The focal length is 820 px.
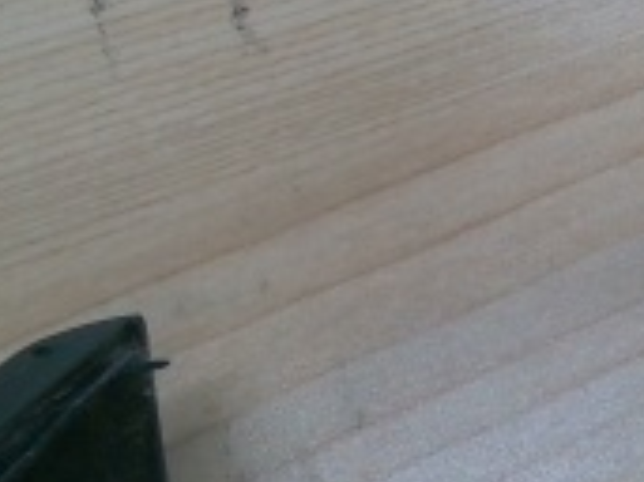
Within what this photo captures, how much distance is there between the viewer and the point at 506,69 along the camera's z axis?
123 mm

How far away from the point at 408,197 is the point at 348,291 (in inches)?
0.65

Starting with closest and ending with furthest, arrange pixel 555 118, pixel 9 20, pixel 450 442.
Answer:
pixel 450 442 < pixel 555 118 < pixel 9 20

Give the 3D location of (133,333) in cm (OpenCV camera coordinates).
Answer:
(-1.8, 0.9, 8.6)

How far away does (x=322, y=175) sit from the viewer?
0.390ft

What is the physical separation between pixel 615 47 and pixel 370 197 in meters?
0.046

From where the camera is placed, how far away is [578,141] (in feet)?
0.376

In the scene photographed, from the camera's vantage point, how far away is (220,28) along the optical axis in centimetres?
13.7

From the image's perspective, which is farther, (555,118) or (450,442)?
(555,118)

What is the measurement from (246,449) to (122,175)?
4.6 centimetres

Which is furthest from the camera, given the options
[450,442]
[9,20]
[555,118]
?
[9,20]

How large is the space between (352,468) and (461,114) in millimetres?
54

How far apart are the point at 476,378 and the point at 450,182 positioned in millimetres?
30

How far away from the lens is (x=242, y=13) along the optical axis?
138 mm

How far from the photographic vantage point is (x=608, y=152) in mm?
113

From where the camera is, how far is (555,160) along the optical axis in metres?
0.114

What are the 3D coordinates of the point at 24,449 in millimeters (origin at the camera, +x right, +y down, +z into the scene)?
(-23, 17, 69)

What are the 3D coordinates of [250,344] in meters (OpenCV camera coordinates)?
(-0.009, 0.013, 0.107)

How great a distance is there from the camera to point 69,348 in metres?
0.081

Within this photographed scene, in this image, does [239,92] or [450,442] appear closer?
[450,442]

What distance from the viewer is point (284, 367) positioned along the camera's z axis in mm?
105

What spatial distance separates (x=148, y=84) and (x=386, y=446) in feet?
0.224
